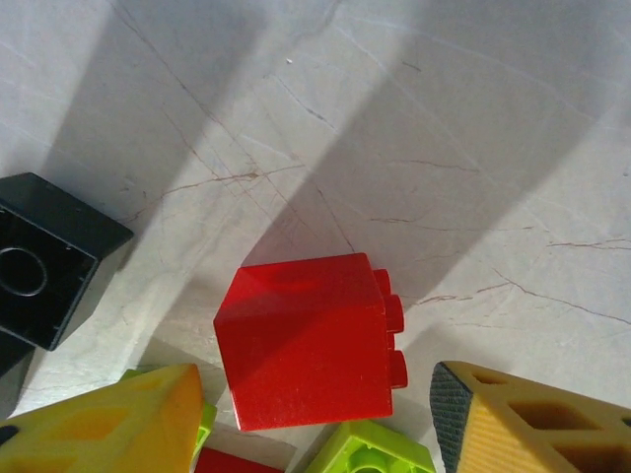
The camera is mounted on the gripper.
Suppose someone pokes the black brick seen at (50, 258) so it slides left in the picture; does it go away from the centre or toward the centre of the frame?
Away from the centre.

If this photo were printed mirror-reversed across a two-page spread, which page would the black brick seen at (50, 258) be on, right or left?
Right.

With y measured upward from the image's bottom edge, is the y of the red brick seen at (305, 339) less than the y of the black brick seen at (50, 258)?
Yes.

